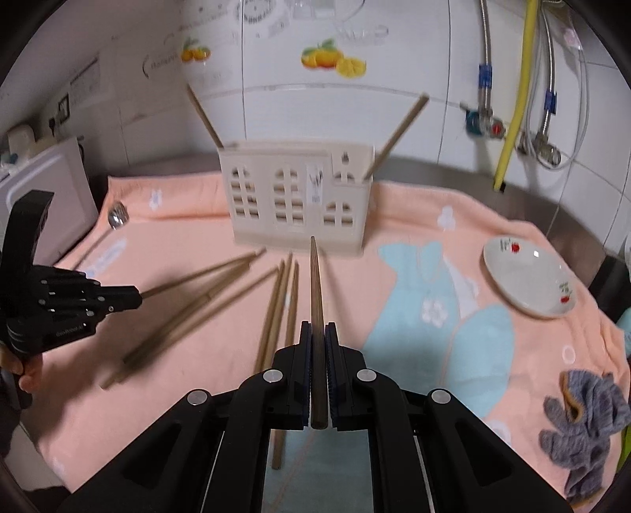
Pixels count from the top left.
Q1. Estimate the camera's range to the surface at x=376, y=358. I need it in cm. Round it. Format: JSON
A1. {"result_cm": 21}

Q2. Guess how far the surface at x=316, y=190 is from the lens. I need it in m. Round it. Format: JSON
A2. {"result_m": 0.27}

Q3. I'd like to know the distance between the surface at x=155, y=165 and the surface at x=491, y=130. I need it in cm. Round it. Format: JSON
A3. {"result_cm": 59}

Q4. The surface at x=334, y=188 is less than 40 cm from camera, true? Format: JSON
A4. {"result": true}

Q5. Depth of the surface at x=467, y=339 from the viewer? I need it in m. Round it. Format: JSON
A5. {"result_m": 0.22}

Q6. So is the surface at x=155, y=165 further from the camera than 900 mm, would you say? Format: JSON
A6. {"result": false}

